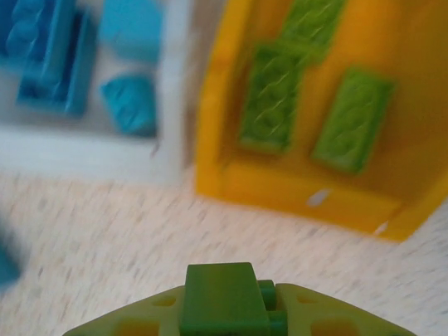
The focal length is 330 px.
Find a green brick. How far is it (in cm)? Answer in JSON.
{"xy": [346, 143], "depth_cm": 20.0}
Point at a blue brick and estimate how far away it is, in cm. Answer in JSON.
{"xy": [28, 36], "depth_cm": 16.8}
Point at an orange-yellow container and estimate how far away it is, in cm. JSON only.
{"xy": [420, 32], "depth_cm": 19.0}
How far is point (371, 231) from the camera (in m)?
0.178
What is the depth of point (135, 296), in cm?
20.0
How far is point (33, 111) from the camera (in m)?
0.198
